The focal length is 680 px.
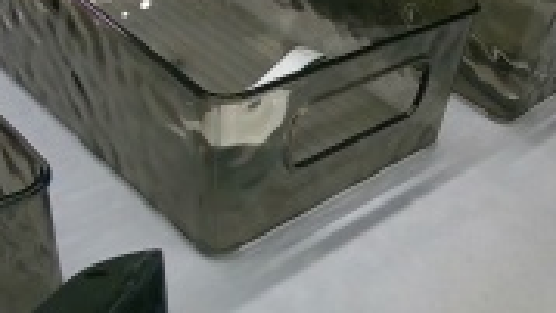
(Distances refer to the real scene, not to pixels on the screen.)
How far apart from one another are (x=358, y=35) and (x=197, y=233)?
15.9cm

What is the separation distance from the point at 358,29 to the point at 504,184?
11.5 centimetres

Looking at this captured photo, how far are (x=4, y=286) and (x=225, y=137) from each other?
0.271ft

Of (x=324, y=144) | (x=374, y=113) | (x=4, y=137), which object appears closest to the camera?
(x=4, y=137)

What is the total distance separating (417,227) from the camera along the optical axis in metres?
0.298

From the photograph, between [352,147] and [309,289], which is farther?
[352,147]

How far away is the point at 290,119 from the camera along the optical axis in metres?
0.253

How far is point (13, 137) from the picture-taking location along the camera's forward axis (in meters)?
0.200

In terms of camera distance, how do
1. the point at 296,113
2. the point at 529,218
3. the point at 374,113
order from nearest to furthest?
the point at 296,113
the point at 529,218
the point at 374,113

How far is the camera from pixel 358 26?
0.371 meters

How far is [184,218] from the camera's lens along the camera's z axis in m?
0.273

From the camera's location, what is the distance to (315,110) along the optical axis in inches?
14.11

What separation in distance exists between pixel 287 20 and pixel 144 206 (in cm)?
17.0

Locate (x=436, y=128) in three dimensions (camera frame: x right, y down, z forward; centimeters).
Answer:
(8.1, -1.4, 34.0)

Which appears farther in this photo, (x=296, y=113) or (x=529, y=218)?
(x=529, y=218)

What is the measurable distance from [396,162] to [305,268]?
0.282 feet

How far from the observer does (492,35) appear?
35.7 cm

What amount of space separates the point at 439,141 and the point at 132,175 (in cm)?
15.8

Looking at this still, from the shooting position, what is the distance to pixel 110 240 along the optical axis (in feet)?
0.909

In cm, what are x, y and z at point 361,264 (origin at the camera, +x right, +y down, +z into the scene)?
(3.5, 4.5, 27.7)

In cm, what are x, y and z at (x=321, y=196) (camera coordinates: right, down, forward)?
(2.0, 1.8, 29.9)

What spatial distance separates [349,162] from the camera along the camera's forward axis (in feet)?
0.984

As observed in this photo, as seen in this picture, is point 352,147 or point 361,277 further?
point 352,147
